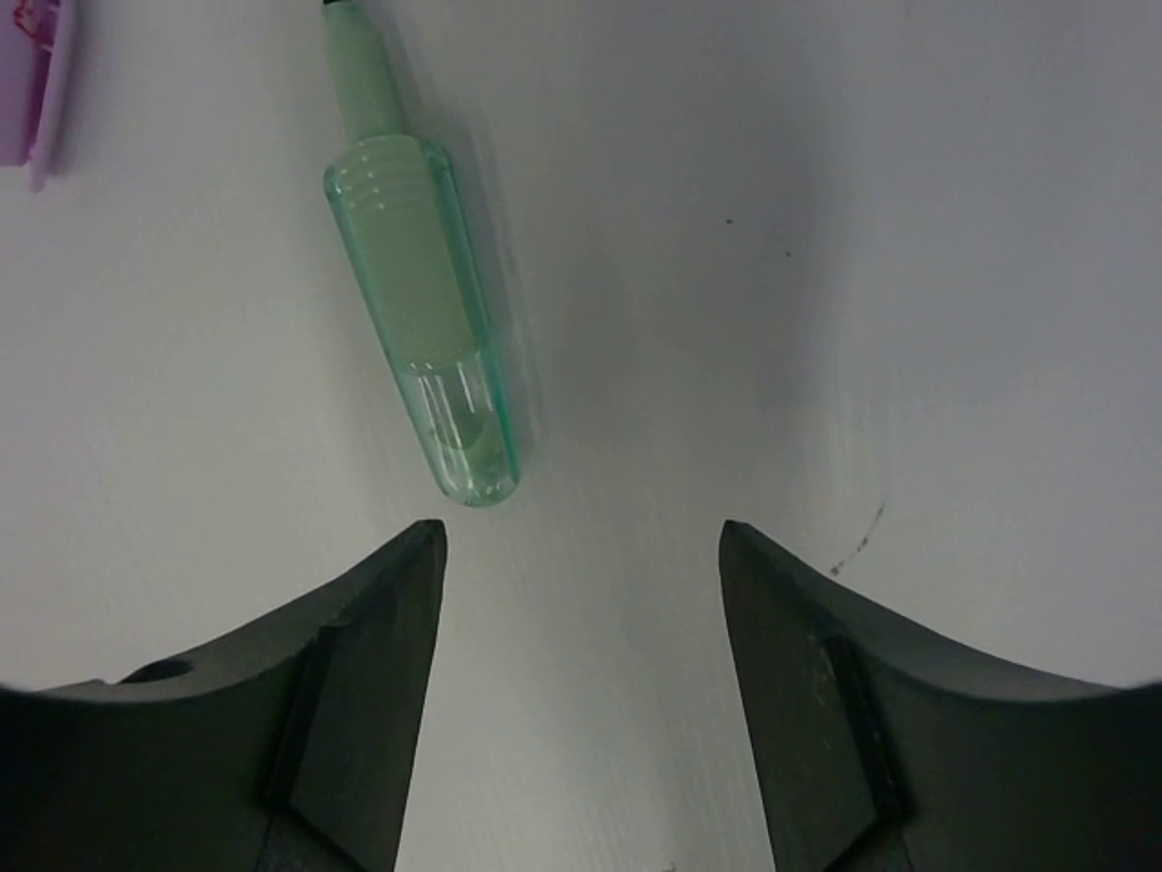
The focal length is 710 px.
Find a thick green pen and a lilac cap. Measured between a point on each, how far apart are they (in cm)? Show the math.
Thick green pen: at (393, 198), depth ≈ 15.0 cm
Lilac cap: at (39, 89), depth ≈ 14.2 cm
Offset in the image plane ≈ 7.2 cm
Depth offset = 15.0 - 14.2 = 0.8 cm
Distance = sqrt(offset in the image plane^2 + depth offset^2) = sqrt(7.2^2 + 0.8^2) = 7.2 cm
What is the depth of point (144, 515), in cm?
18.8
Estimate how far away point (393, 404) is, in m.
0.176
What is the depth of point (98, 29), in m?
0.147
